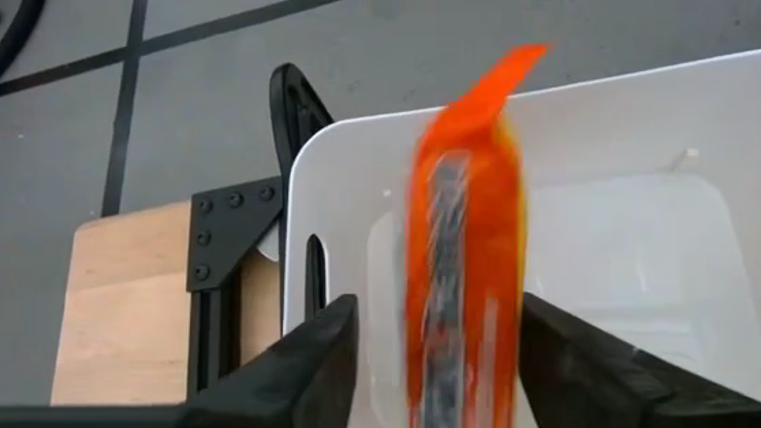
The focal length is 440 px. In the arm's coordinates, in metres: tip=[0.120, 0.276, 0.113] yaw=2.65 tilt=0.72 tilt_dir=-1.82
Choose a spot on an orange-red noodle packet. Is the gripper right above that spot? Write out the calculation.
Orange-red noodle packet: pixel (463, 252)
Going straight down, the gripper lands at: (436, 319)
Error right in the picture ≈ 0.009 m
Error up in the picture ≈ 0.011 m
Picture right, in the arm's axes = (cos(yaw), sin(yaw)) = (cos(2.65), sin(2.65)) = (-0.882, 0.472)
Picture up, in the arm's axes = (-sin(yaw), cos(yaw)) = (-0.472, -0.882)
Move = error right × picture right + error up × picture up = 0.009 × (-0.882, 0.472) + 0.011 × (-0.472, -0.882) = (-0.013, -0.005) m
New position = tip + move = (0.120, 0.276) + (-0.013, -0.005) = (0.107, 0.271) m
Distance to move = √((-0.013)² + (-0.005)²) = 0.014 m
Lined up (within 0.02 m)? 0.014 < 0.02, so yes
